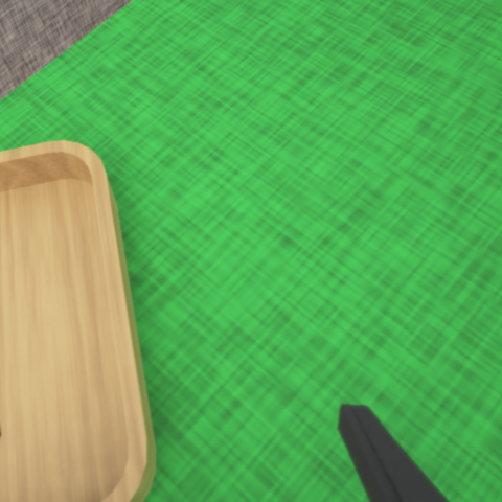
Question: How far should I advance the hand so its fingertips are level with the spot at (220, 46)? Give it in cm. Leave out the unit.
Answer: 16.4

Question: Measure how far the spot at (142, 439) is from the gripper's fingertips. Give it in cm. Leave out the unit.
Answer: 3.7

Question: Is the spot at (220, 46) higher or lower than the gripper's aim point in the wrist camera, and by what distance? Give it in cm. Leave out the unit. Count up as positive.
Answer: 7.2

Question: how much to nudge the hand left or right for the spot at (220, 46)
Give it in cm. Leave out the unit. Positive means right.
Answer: 2.4

